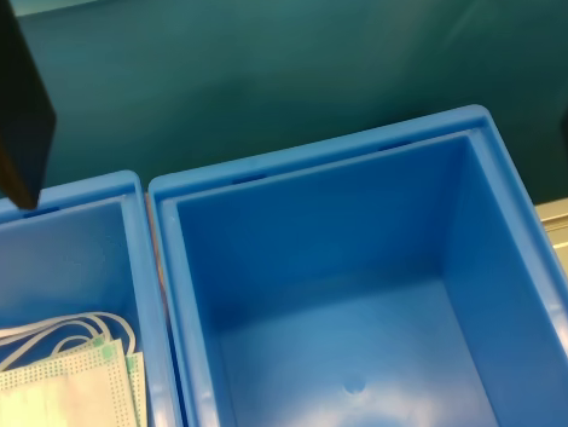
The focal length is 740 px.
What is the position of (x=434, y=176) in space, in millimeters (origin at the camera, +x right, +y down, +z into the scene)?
(69, -17, 344)

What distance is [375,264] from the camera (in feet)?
1.372

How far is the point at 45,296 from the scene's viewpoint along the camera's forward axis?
37.0 cm

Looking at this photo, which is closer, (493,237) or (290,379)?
(493,237)

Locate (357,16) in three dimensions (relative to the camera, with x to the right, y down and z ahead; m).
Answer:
(0.047, -0.126, 0.475)

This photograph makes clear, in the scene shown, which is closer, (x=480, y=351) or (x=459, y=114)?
(x=459, y=114)

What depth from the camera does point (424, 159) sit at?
331 millimetres

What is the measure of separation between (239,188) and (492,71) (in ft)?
0.986

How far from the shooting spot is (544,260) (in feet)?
0.969

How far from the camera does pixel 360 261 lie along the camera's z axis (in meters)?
0.411

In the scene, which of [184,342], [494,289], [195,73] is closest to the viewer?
[184,342]

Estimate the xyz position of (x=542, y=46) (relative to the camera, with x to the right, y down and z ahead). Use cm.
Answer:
(18.5, -12.0, 53.8)

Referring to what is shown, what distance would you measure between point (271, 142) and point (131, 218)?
0.824ft

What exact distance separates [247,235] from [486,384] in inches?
5.80

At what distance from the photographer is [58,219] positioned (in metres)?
0.315

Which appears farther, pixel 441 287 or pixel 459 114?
pixel 441 287

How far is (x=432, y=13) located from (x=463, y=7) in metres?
0.022

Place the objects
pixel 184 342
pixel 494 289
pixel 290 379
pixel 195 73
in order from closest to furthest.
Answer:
pixel 184 342 < pixel 494 289 < pixel 290 379 < pixel 195 73

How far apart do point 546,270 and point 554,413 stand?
0.059 meters

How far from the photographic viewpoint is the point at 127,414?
0.380 metres

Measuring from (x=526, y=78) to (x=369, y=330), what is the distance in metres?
0.261

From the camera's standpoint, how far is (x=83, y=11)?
16.62 inches

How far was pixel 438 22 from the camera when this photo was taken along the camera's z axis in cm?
49.6
